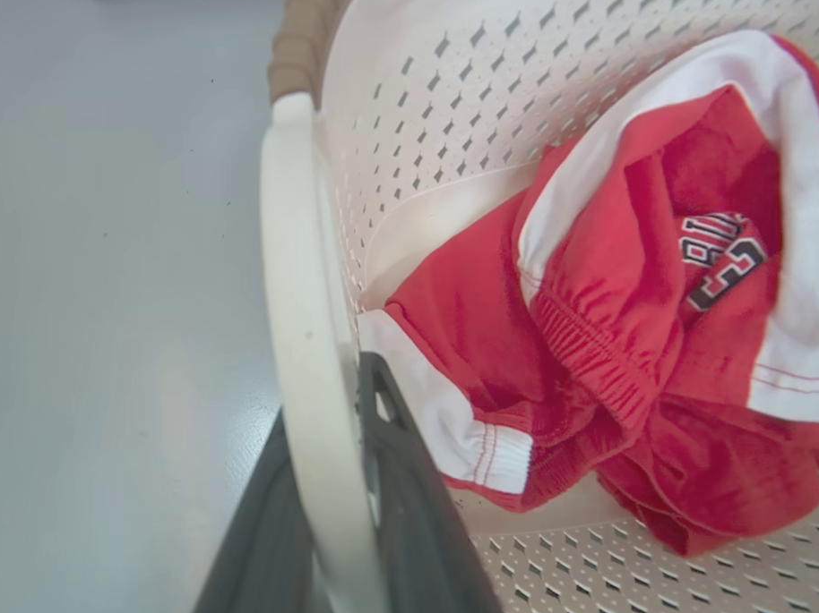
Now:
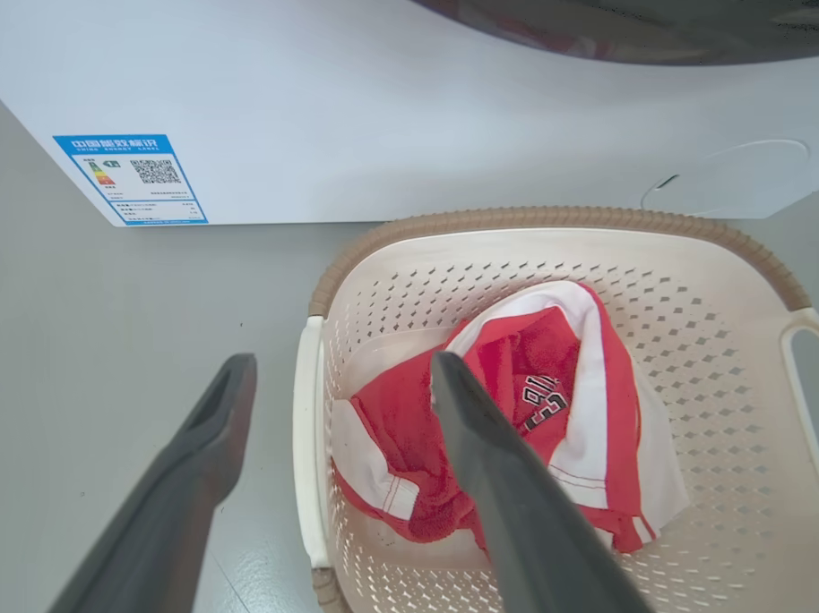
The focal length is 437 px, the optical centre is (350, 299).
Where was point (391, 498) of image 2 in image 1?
[487, 464]
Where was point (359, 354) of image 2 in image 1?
[386, 230]
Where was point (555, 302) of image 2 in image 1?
[731, 75]
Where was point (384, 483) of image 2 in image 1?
[472, 440]
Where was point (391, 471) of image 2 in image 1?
[478, 416]
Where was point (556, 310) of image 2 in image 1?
[729, 90]
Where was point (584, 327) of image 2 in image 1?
[782, 114]
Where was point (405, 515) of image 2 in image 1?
[515, 487]
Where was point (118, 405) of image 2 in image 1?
[24, 374]
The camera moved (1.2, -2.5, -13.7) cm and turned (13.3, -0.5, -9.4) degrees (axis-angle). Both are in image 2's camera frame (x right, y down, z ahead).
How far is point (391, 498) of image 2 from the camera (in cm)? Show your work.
Match in image 1: (487, 464)
Lens distortion: small
With the camera's turn undone = (487, 464) rotated by (-13.3, 0.5, 9.4) degrees = (468, 619)
Shift in y = 619 - 498 = 121 px
Pixels from centre = 619 - 299 = 320 px
Depth = (focal length × move down - pixels from centre × move ahead) / shift = (437 × (-2.5) - 320 × (-13.7)) / 121 = (-1092.5 - (-4384)) / 121 = 3291.5 / 121 = 27.2 cm
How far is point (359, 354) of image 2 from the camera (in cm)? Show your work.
Match in image 1: (386, 230)
Lens distortion: small
With the camera's turn undone = (386, 230) rotated by (-13.3, 0.5, 9.4) degrees = (392, 339)
Shift in x = 392 - 359 = 33 px
Pixels from centre = 392 - 350 = 42 px
Depth = (focal length × move right - pixels from centre × move ahead) / shift = (437 × 1.2 - 42 × (-13.7)) / 33 = (524.4 - (-575.4)) / 33 = 1099.8 / 33 = 33.3 cm
